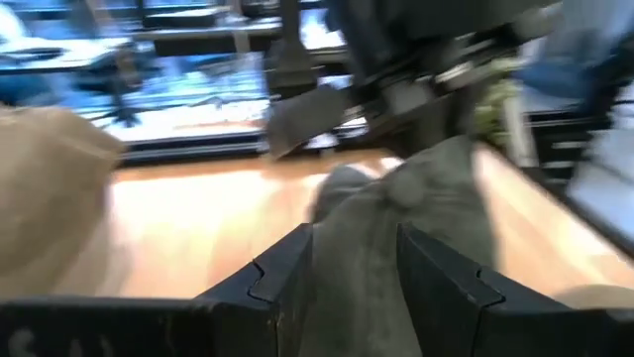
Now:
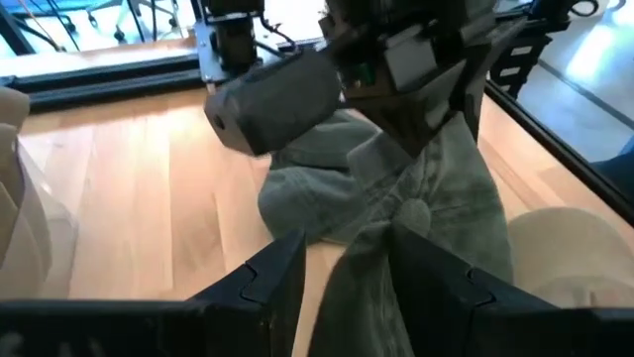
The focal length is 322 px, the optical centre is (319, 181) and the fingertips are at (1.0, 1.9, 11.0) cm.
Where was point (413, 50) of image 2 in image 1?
[405, 87]
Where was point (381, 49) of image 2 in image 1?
[382, 87]
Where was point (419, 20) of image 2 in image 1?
[412, 67]
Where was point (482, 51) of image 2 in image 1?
[465, 90]
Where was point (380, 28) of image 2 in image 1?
[386, 75]
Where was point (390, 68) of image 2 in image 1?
[389, 100]
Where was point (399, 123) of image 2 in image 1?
[406, 144]
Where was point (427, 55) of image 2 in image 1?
[419, 92]
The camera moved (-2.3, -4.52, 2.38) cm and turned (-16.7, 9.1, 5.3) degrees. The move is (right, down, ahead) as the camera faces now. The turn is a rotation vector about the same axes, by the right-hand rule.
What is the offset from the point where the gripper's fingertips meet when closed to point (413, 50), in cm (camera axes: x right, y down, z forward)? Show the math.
Match in image 1: (405, 87)
Lens distortion: small
With the camera's turn undone = (405, 87) rotated by (16.7, -9.1, -5.3) degrees = (345, -30)
Disparity in y = -30 - 50 = -80 px
Pixels from centre = -30 - 181 = -211 px
Depth = (focal length * move down - pixels from centre * move ahead) / disparity = (322 * (-4.52) - (-211) * 2.38) / (-80) = (-1455.44 - (-502.18)) / (-80) = -953.26 / (-80) = 11.9 cm
Right of the camera = (x - centre x) * depth / focal length = (413 - 319) * 11.9 / 322 = 3.5 cm
Down from the camera = (y - centre y) * depth / focal length = (50 - 181) * 11.9 / 322 = -4.8 cm
From the fingertips = (right, down, depth) - fingertips = (3.5, -4.8, 11.9) - (1.0, 1.9, 11.0) = (2.5, -6.7, 0.9) cm
Is that point where the fingertips would close? no
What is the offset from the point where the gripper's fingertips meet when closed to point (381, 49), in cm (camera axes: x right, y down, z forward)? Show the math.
Match in image 1: (382, 87)
Lens distortion: small
With the camera's turn undone = (382, 87) rotated by (16.7, -9.1, -5.3) degrees = (320, -29)
Disparity in y = -29 - 49 = -78 px
Pixels from centre = -29 - 181 = -210 px
Depth = (focal length * move down - pixels from centre * move ahead) / disparity = (322 * (-4.52) - (-210) * 2.38) / (-78) = (-1455.44 - (-499.8)) / (-78) = -955.64 / (-78) = 12.3 cm
Right of the camera = (x - centre x) * depth / focal length = (381 - 319) * 12.3 / 322 = 2.4 cm
Down from the camera = (y - centre y) * depth / focal length = (49 - 181) * 12.3 / 322 = -5.0 cm
From the fingertips = (right, down, depth) - fingertips = (2.4, -5.0, 12.3) - (1.0, 1.9, 11.0) = (1.4, -6.9, 1.3) cm
Is that point where the fingertips would close? no
